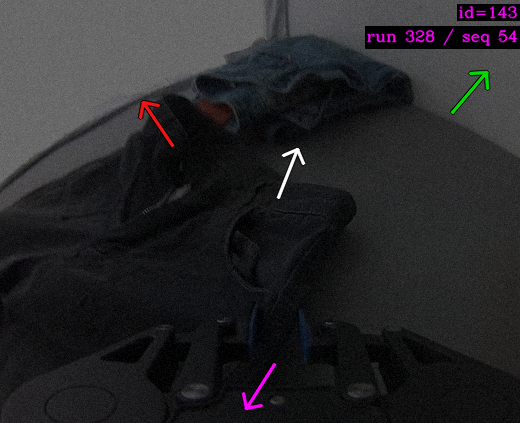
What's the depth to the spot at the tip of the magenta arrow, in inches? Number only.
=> 1.9
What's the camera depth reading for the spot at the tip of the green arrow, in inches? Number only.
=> 11.8
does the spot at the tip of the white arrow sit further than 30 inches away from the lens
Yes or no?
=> no
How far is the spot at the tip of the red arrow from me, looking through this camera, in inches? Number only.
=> 22.4
